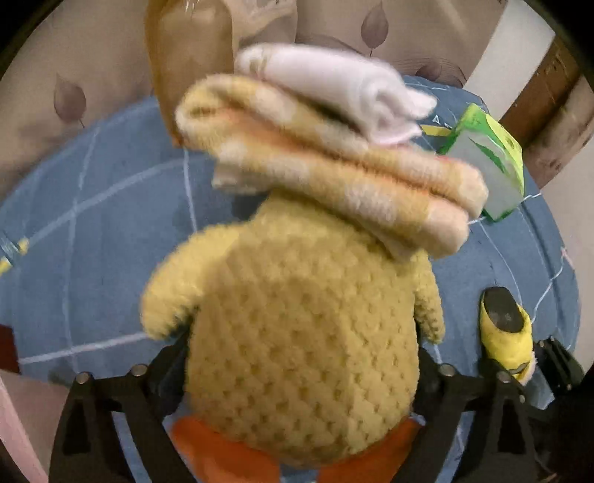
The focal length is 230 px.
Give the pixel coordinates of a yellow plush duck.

(301, 334)

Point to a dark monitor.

I don't see the dark monitor anywhere in the frame.

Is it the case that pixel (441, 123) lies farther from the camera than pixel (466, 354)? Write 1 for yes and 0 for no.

1

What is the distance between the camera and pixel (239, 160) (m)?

0.070 m

